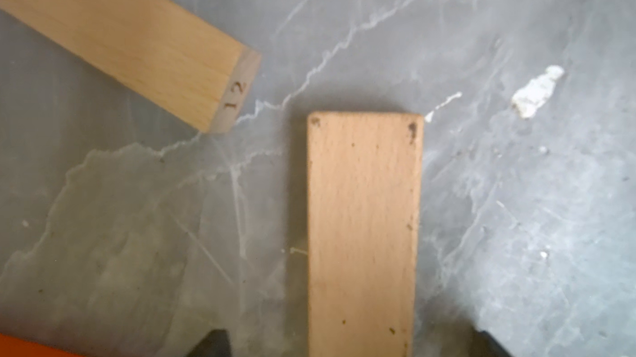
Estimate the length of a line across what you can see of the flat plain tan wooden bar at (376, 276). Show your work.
True size ≈ 3.0 cm
Edges: (307, 273), (415, 279)
Apparent size = √((415 - 307)² + (279 - 273)²) = 108 px
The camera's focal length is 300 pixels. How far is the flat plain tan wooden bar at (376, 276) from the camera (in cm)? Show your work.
Depth = focal length × true size / apparent size = 300 × 3.0 / 108 = 8.3 cm
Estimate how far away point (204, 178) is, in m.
0.099
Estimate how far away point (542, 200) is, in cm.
8.7
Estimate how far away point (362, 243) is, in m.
0.082
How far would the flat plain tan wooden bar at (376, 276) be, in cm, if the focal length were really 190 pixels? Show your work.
Depth = focal length × true size / apparent size = 190 × 3.0 / 108 = 5.3 cm
